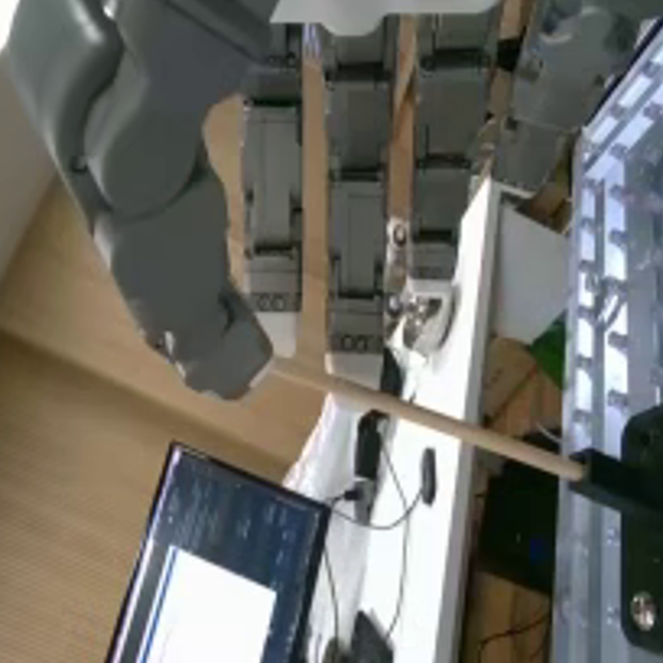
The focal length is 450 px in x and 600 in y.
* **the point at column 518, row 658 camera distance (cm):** 135.4
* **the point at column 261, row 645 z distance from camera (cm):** 76.6
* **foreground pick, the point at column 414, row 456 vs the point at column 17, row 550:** point at column 414, row 456
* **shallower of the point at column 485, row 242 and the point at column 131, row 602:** point at column 485, row 242
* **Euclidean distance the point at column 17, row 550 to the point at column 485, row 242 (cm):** 257.9
